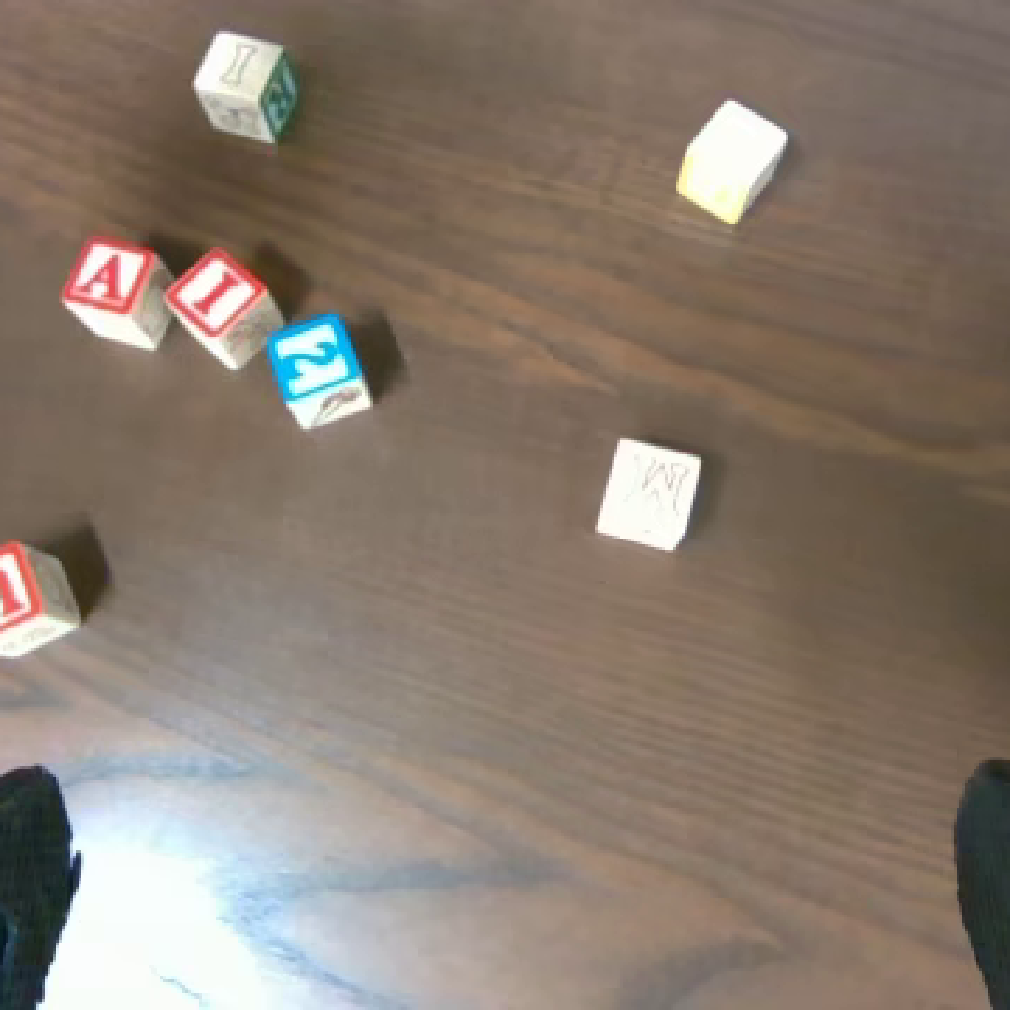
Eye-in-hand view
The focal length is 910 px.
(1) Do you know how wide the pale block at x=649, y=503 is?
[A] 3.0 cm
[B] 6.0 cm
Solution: A
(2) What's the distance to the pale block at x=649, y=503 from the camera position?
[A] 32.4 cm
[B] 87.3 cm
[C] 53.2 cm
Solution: A
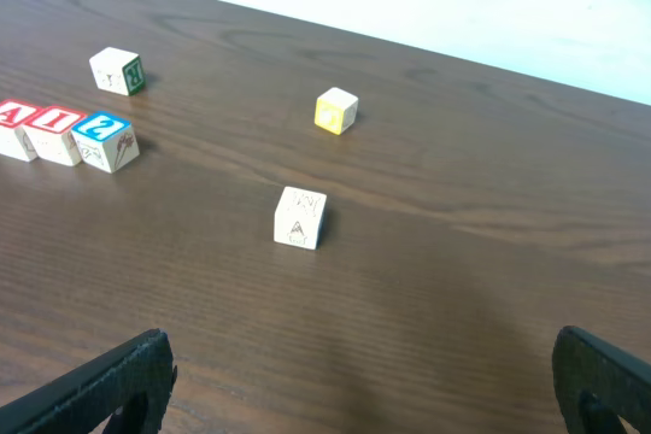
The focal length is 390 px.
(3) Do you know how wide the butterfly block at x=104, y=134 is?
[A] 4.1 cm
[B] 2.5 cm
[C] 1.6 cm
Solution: A
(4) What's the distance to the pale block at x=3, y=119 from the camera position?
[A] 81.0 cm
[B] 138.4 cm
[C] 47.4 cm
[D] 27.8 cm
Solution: D
